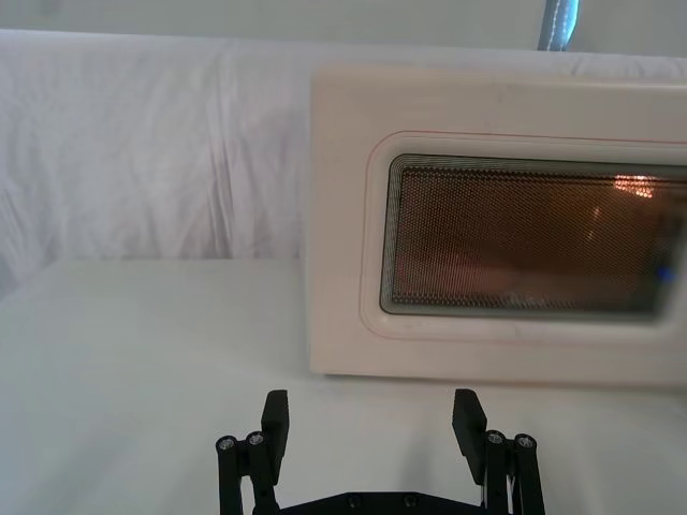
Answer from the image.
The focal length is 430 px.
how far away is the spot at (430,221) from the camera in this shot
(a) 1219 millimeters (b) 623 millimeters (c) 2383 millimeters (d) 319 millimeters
d
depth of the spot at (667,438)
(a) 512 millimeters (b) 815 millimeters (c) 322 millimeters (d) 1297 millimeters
c
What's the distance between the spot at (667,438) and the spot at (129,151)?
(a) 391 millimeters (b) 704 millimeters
b
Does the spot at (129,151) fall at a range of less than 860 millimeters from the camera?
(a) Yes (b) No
a
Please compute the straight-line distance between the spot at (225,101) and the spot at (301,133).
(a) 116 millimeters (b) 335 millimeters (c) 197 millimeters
a
